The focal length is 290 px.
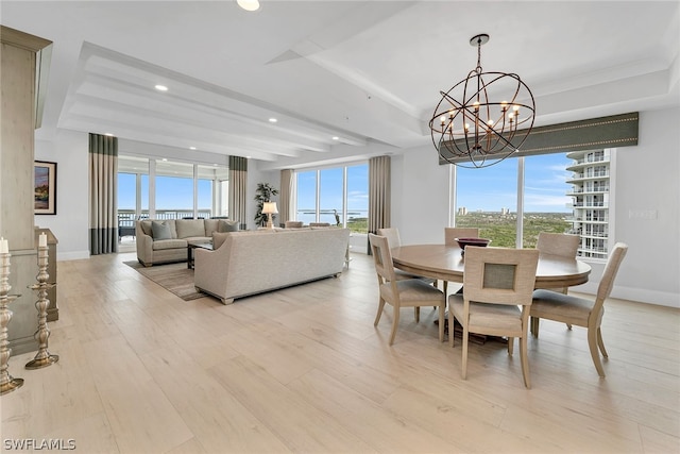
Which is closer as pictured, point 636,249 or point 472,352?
point 472,352

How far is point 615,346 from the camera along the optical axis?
2.50 meters

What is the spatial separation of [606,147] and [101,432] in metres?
5.73

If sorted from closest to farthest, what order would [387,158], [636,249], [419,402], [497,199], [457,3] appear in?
[419,402], [457,3], [636,249], [497,199], [387,158]

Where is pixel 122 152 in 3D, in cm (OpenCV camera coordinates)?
(-514, -176, 685)

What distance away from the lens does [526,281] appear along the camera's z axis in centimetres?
188

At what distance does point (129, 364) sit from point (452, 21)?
12.2ft

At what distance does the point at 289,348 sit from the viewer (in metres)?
2.39

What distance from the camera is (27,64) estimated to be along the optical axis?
2289mm

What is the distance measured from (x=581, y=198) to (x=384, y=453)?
4.78 m

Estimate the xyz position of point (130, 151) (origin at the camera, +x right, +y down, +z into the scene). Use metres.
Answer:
(-5.02, -1.81, 6.94)

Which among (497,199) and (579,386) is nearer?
(579,386)

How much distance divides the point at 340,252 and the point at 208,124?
3459mm

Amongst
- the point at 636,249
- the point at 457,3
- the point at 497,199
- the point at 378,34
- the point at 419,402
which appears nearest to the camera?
the point at 419,402

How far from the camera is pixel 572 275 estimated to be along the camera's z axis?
1.95 metres

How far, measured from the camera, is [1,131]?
84.7 inches

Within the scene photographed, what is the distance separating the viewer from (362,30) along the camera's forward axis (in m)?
2.36

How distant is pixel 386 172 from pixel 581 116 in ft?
12.3

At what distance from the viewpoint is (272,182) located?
9758 millimetres

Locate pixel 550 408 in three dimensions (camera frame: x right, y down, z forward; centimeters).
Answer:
(123, 106, 169)

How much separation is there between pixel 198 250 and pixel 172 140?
4.36 m

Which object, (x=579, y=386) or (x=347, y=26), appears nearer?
(x=579, y=386)

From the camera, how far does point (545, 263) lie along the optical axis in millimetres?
2436
